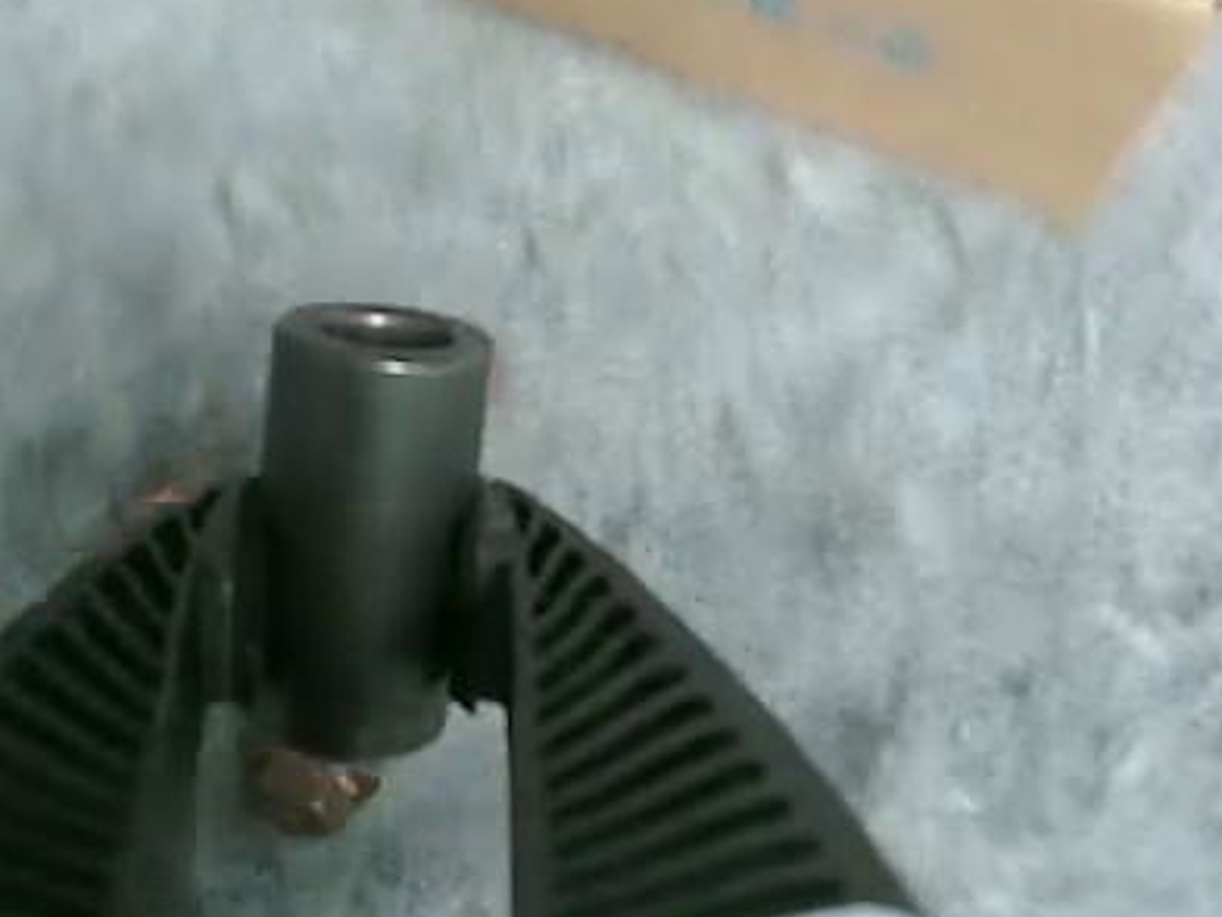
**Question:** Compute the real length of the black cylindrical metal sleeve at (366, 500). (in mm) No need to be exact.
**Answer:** 40

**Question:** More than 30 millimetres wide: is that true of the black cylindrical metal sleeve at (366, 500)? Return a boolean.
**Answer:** false

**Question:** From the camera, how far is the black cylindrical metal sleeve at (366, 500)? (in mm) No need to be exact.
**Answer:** 116

